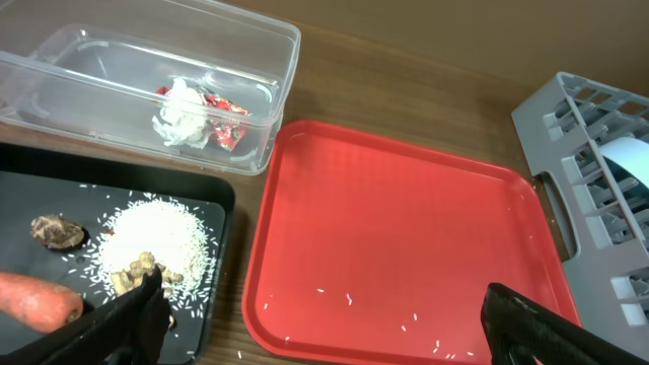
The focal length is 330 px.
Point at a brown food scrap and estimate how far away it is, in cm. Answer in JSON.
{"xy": [59, 233], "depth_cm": 29.4}
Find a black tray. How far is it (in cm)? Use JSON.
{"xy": [44, 175], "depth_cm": 34.5}
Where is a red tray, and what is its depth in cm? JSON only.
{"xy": [402, 223], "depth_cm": 42.7}
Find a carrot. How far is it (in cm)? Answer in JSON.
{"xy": [39, 302], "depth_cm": 26.1}
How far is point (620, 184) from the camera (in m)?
0.472
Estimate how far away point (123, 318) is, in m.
0.076
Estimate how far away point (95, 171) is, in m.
0.342
